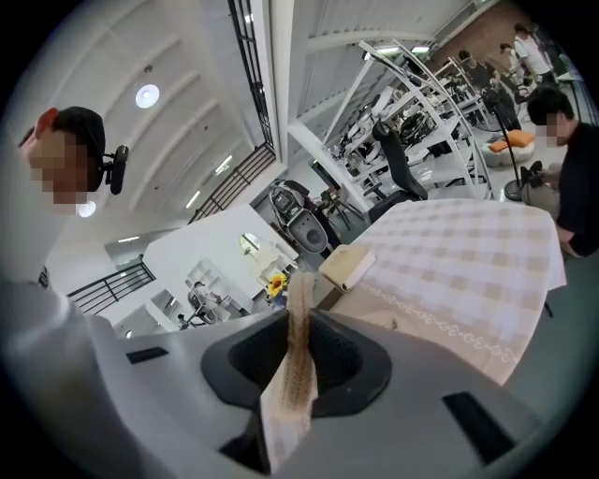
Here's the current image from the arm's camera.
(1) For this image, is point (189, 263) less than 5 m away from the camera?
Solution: Yep
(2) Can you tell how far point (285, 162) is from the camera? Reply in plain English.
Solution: Close to 4.31 m.
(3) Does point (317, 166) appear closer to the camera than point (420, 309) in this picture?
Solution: Nope
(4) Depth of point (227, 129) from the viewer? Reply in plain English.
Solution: Estimated at 5.00 m.
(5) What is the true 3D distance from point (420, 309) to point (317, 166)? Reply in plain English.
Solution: About 7.13 m, straight-line.
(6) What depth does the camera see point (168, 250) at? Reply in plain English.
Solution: Estimated at 3.21 m.
